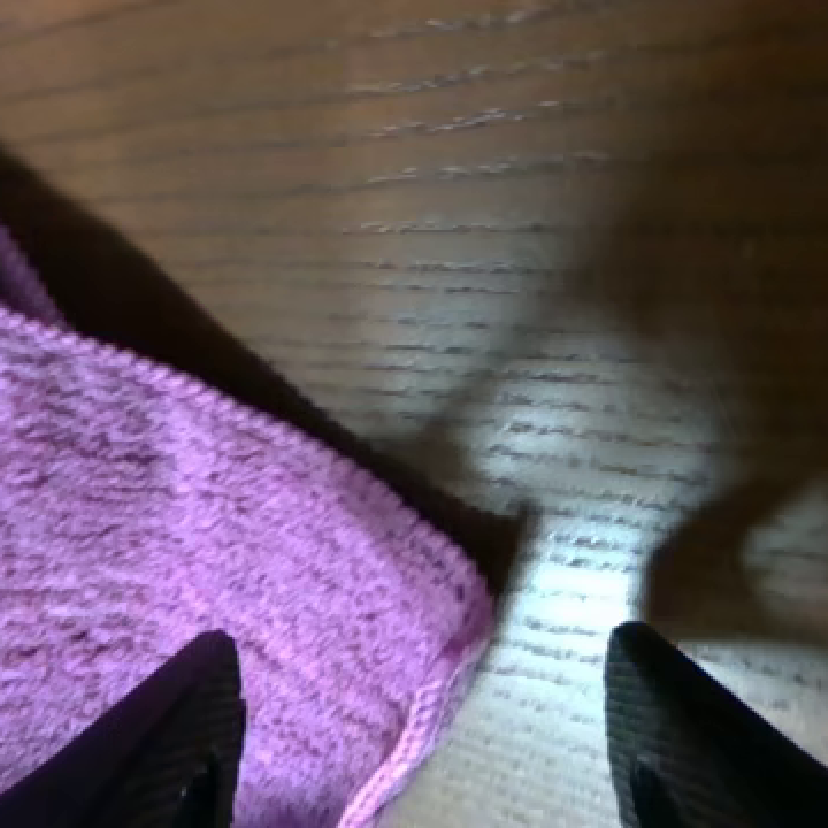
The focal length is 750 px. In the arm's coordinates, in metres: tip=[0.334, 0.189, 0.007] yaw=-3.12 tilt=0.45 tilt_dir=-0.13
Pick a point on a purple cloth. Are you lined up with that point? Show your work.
Purple cloth: at (5, 509)
Going straight down, the gripper lands at: (439, 640)
Error right in the picture ≈ -0.069 m
Error up in the picture ≈ 0.011 m
Picture right, in the arm's axes = (cos(yaw), sin(yaw)) = (cos(-3.12), sin(-3.12)) = (-1.000, -0.022)
Picture up, in the arm's axes = (-sin(yaw), cos(yaw)) = (0.022, -1.000)
Move = error right × picture right + error up × picture up = -0.069 × (-1.000, -0.022) + 0.011 × (0.022, -1.000) = (0.069, -0.009) m
New position = tip + move = (0.334, 0.189) + (0.069, -0.009) = (0.403, 0.180) m
Distance to move = √(0.069² + (-0.009)²) = 0.070 m
Lined up (within 0.02 m)? 0.070 ≥ 0.02, so no
